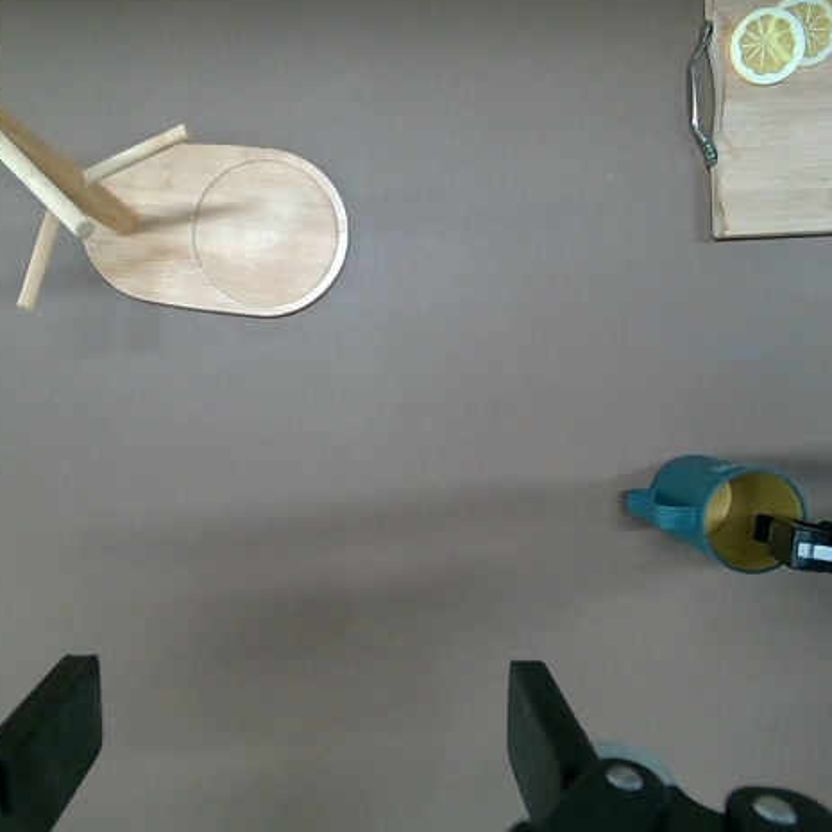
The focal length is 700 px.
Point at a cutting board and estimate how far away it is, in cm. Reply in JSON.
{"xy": [813, 144], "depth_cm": 57.3}
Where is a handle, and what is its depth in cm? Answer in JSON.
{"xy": [670, 517], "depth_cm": 52.8}
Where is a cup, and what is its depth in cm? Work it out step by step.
Pixel: (705, 500)
Opposite edges: (693, 546), (738, 463)
Span in the image = √((738 - 693)² + (546 - 463)²) = 94 px
Real span ≈ 7.2 cm
Distance from the camera = focal length · real span / span in the image = 700 · 7.2 / 94 = 53.6 cm
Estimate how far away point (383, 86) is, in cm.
57.5
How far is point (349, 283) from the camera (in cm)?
58.5
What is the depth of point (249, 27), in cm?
56.9
